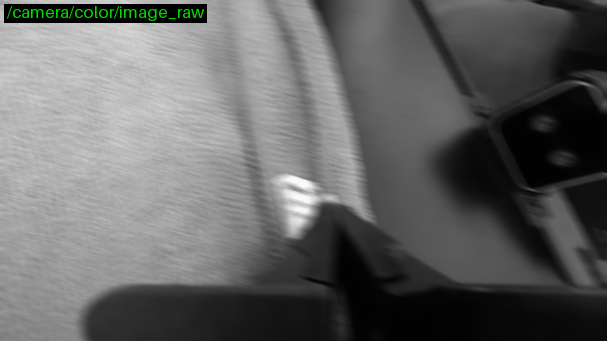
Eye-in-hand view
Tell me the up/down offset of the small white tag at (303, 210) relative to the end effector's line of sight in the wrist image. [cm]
1 up

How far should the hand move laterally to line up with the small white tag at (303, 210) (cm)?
1 left

